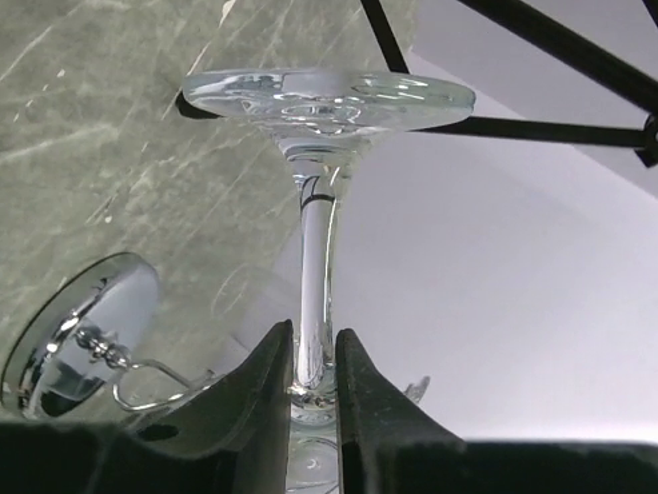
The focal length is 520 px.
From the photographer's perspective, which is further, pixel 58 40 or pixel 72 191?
pixel 72 191

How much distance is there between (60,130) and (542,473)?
0.292 metres

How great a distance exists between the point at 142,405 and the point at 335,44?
1.690 ft

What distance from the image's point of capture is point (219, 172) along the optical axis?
1.602 ft

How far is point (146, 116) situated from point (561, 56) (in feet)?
0.877

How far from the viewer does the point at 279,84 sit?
129 mm

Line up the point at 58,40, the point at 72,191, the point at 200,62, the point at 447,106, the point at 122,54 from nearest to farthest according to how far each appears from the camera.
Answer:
the point at 447,106
the point at 58,40
the point at 122,54
the point at 72,191
the point at 200,62

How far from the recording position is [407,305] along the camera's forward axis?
957mm

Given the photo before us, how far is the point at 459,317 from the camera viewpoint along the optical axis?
0.948m

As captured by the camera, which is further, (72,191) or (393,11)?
(393,11)

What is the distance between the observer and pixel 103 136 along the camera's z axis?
0.307 meters

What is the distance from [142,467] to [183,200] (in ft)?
1.414

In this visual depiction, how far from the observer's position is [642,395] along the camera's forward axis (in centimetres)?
91.8

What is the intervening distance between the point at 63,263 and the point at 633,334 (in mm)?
938

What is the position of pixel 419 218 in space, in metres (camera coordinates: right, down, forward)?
(0.167, -0.052, 0.961)

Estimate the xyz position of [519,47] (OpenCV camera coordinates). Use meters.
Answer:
(0.280, -0.292, 0.771)

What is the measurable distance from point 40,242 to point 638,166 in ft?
2.982

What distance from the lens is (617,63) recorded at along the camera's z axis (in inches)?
12.86

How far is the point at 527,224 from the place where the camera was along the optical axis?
0.944 metres

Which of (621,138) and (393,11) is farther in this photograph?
(393,11)

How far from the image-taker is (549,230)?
94.1cm

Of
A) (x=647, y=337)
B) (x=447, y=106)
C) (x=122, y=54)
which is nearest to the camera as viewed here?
(x=447, y=106)

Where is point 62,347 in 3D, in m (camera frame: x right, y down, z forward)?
(-0.186, 0.070, 0.362)
